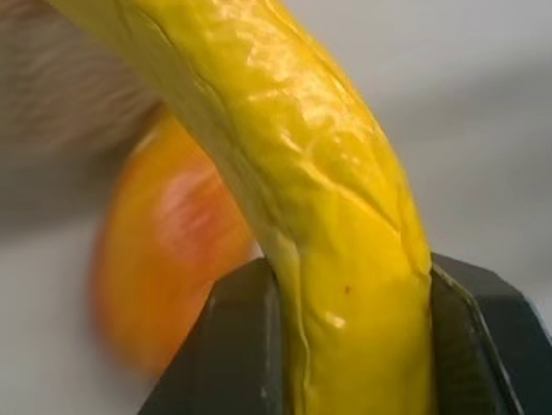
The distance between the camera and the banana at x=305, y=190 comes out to 81mm.
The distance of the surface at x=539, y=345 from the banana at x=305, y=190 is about 31mm.
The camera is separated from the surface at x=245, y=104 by 85mm.
